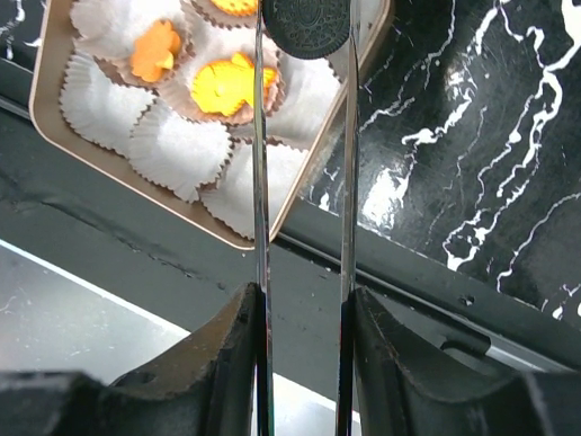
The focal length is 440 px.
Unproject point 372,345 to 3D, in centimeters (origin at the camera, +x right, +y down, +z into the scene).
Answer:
(1.9, 3.0, 10.2)

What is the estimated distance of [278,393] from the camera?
40.1cm

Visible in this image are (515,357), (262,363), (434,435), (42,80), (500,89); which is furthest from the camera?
(515,357)

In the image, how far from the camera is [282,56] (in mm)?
286

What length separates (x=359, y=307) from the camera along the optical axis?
0.127 metres

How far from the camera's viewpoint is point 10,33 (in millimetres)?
352

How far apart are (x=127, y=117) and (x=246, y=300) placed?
0.813 ft

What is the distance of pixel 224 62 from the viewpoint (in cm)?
29.4

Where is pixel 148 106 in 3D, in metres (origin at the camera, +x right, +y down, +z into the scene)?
(-0.099, -0.077, 0.316)

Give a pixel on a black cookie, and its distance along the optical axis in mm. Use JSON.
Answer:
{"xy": [306, 15], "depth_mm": 195}

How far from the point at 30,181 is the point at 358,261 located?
11.41 inches

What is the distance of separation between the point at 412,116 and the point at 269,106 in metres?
0.095

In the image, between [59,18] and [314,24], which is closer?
[314,24]

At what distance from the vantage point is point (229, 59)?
298mm

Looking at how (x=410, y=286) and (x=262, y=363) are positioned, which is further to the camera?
(x=410, y=286)

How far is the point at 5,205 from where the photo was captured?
409 mm

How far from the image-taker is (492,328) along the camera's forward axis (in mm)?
340

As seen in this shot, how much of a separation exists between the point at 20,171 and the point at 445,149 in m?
0.351
